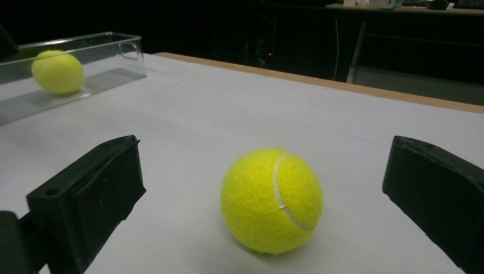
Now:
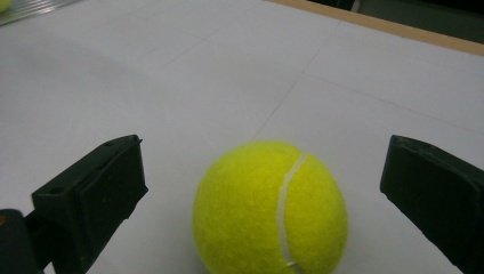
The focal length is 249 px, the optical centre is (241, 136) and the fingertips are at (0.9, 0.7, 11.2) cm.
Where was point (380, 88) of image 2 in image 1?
[359, 131]
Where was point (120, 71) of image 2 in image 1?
[159, 125]
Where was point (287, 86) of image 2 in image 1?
[285, 132]
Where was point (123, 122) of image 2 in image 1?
[163, 158]
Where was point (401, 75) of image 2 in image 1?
[376, 122]
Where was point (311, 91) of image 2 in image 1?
[304, 135]
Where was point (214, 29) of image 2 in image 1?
[228, 96]
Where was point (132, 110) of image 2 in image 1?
[169, 149]
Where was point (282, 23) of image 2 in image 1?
[281, 91]
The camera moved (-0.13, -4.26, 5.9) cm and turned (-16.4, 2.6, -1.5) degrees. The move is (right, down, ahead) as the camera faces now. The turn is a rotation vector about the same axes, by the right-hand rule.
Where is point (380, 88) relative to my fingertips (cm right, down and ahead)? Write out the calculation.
Match in image 1: (359, 131)
Lens distortion: small
Corrected for the turn = (359, 131) rotated by (16.4, -2.6, 1.5) degrees = (351, 61)
Disparity in x = 351 - 380 = -29 px
Pixels from centre = 351 - 241 = 110 px
Depth = (focal length * move right - pixels from centre * move ahead) / disparity = (249 * (-0.13) - 110 * 5.9) / (-29) = (-32.37 - 649) / (-29) = -681.37 / (-29) = 23.5 cm
Right of the camera = (x - centre x) * depth / focal length = (380 - 241) * 23.5 / 249 = 13.1 cm
Down from the camera = (y - centre y) * depth / focal length = (88 - 136) * 23.5 / 249 = -4.5 cm
From the fingertips = (right, down, depth) - fingertips = (13.1, -4.5, 23.5) - (0.9, 0.7, 11.2) = (12.2, -5.2, 12.3) cm
Is that point where the fingertips would close? no
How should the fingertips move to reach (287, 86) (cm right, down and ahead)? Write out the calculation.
Match in image 1: (285, 132)
Lens distortion: small
Corrected for the turn = (285, 132) rotated by (16.4, -2.6, 1.5) degrees = (276, 60)
Disparity in y = 60 - 86 = -26 px
Pixels from centre = 60 - 136 = -76 px
Depth = (focal length * move down - pixels from centre * move ahead) / disparity = (249 * (-4.26) - (-76) * 5.9) / (-26) = (-1060.74 - (-448.4)) / (-26) = -612.34 / (-26) = 23.6 cm
Right of the camera = (x - centre x) * depth / focal length = (287 - 241) * 23.6 / 249 = 4.4 cm
Down from the camera = (y - centre y) * depth / focal length = (86 - 136) * 23.6 / 249 = -4.7 cm
From the fingertips = (right, down, depth) - fingertips = (4.4, -4.7, 23.6) - (0.9, 0.7, 11.2) = (3.5, -5.4, 12.4) cm
Is that point where the fingertips would close? no
